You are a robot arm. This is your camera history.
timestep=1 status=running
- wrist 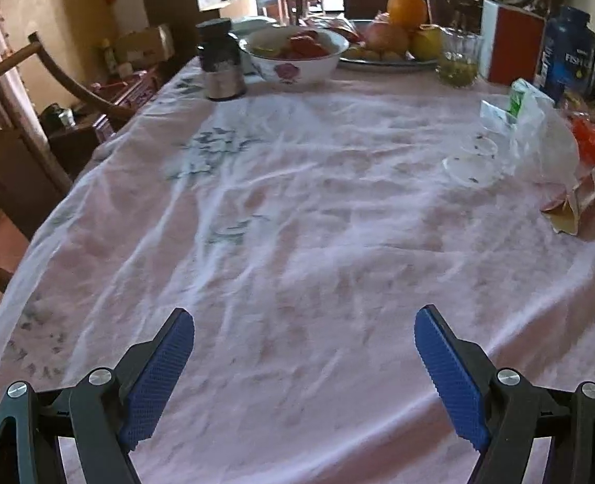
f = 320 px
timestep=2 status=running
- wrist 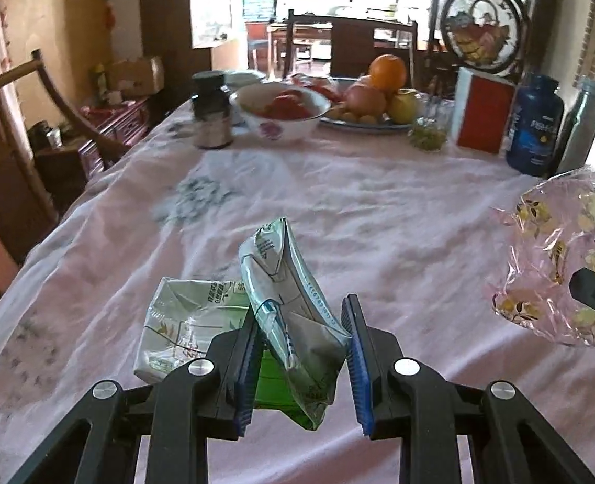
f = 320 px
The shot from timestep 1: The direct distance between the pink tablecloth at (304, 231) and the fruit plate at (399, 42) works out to 408 mm.
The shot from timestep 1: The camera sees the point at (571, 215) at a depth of 215 mm.
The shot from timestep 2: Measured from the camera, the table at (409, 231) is 332 mm away.
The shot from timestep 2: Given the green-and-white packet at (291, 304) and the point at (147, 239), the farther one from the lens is the point at (147, 239).
